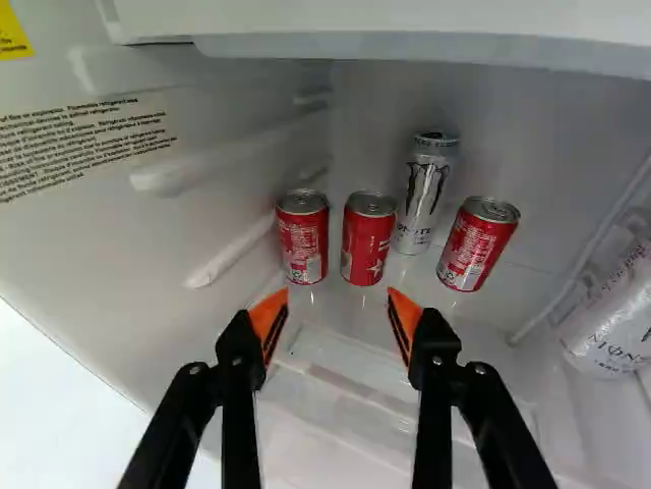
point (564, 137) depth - 26 centimeters
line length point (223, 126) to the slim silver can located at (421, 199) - 22 centimeters
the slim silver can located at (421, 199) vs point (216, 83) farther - the slim silver can located at (421, 199)
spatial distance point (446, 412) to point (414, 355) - 3 centimeters
